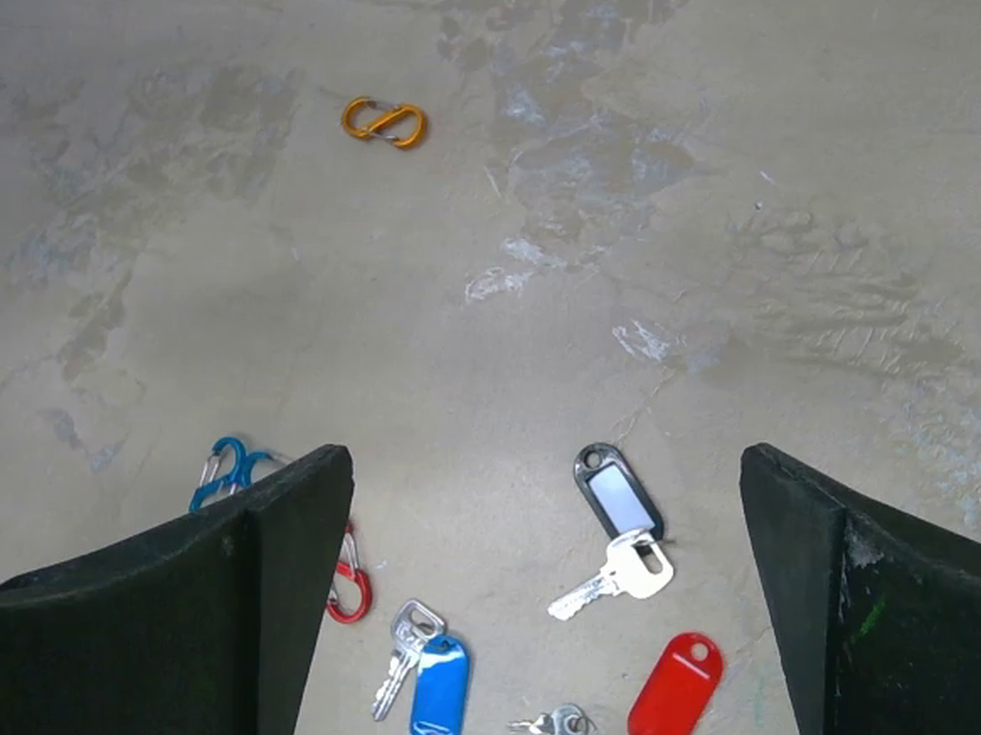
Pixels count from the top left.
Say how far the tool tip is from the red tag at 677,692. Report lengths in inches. 5.6
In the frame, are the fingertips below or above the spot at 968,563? above
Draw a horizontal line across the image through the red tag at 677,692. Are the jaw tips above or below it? above
